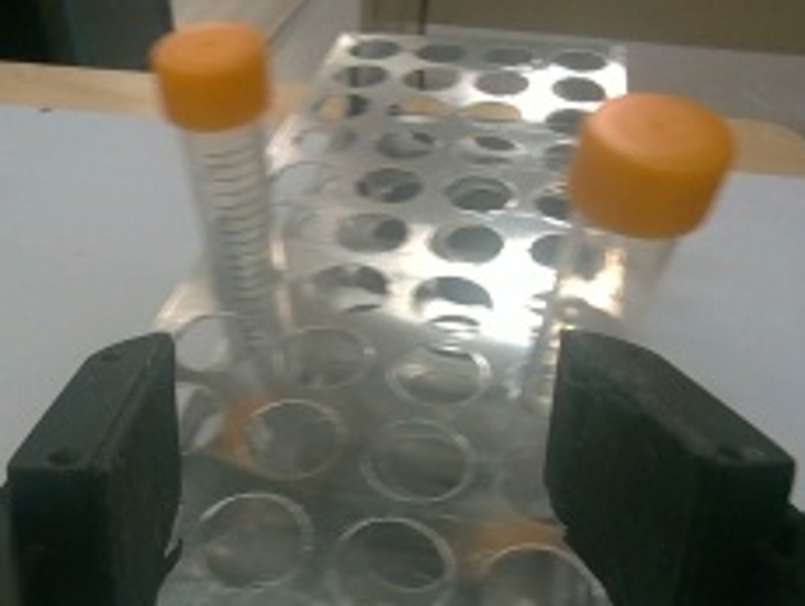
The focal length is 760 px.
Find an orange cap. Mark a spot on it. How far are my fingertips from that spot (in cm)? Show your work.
Where the fingertips would meet: at (371, 443), depth ~ 11.2 cm
Orange cap: at (652, 155), depth ~ 10.1 cm
Ahead = object depth - fingertip depth = 10.1 - 11.2 = -1.1 cm
Right of the fingertips ~ 3.7 cm
Down from the fingertips ~ -3.9 cm
Straight-line distance = sqrt(ahead**2 + right**2 + down**2) = sqrt((-1.1)**2 + 3.7**2 + (-3.9)**2) = 5.5 cm
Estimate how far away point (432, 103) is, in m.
0.240
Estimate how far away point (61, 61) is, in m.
1.490
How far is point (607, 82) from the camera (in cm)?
24.6
